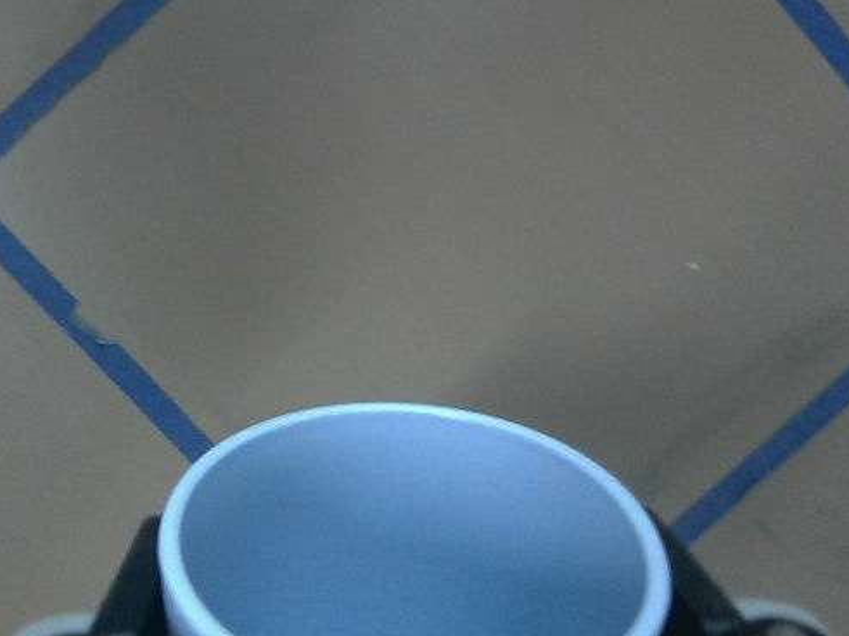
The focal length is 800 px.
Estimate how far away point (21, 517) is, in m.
0.26
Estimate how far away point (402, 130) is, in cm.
25.2
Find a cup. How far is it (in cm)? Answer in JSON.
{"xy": [343, 533], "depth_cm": 16.5}
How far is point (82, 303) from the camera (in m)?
0.25
